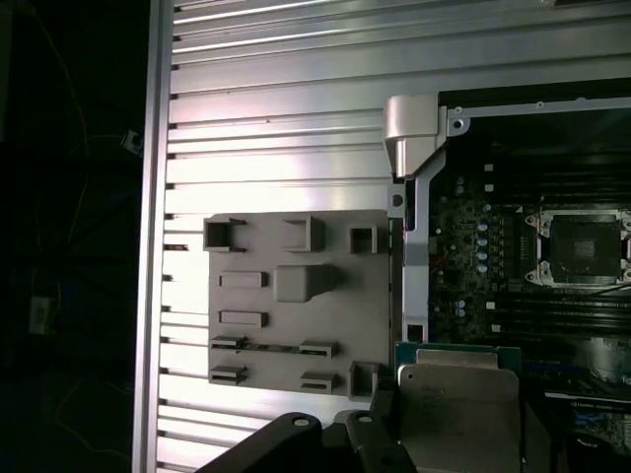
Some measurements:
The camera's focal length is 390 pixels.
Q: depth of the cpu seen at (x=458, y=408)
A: 11.2 cm
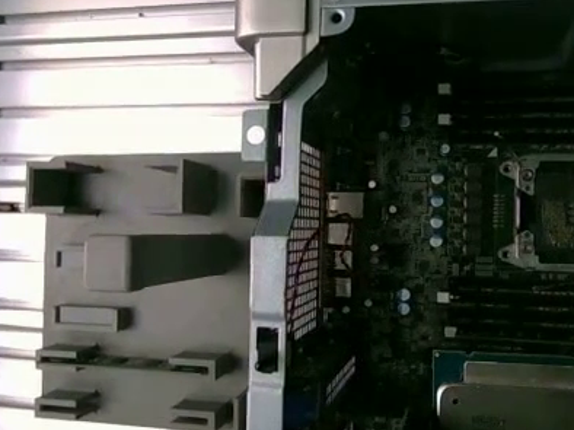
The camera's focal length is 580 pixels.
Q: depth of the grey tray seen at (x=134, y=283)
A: 26.6 cm
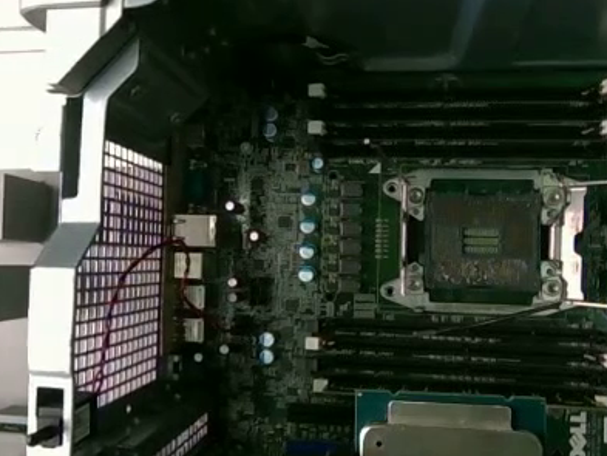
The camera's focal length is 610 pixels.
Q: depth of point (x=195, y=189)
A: 28.5 cm
